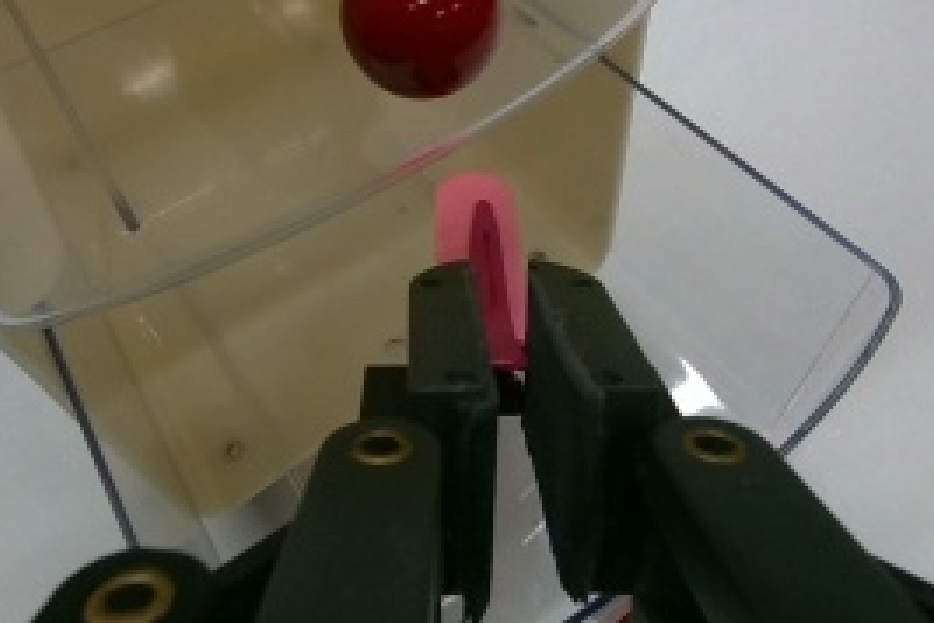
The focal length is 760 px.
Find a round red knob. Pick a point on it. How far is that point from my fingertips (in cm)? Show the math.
Where the fingertips would meet: at (506, 316), depth ≈ 11.2 cm
Round red knob: at (418, 8), depth ≈ 7.7 cm
Forward = object depth − fingertip depth = 7.7 − 11.2 = -3.5 cm
Right of the fingertips ≈ -1.2 cm
Down from the fingertips ≈ -3.3 cm
Distance = √(forward² + right² + down²) = √((-3.5)² + (-1.2)² + (-3.3)²) = 5.0 cm
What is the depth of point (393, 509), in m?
0.063
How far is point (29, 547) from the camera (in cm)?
19.0
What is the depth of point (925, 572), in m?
0.170
